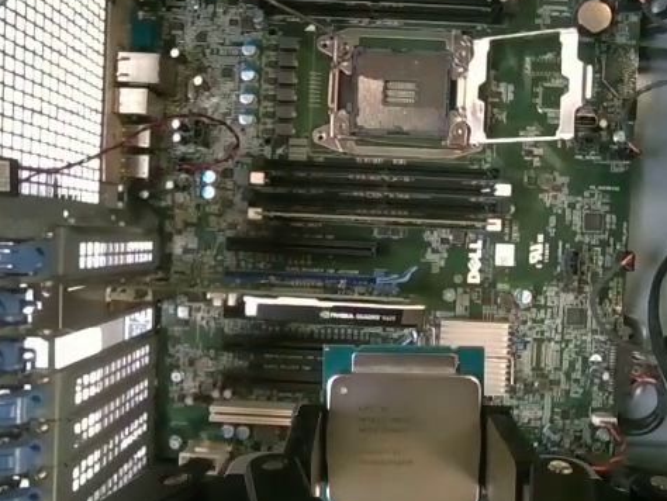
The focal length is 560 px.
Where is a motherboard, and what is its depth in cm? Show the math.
Location: (404, 172)
Opposite edges: (154, 199), (628, 199)
Span in the image = 628 - 154 = 474 px
Actual span: about 29.0 cm
Distance from the camera = focal length * actual span / span in the image = 560 * 29.0 / 474 = 34.3 cm
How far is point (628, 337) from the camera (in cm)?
34.8
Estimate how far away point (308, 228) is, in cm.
33.9
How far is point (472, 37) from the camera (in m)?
0.335
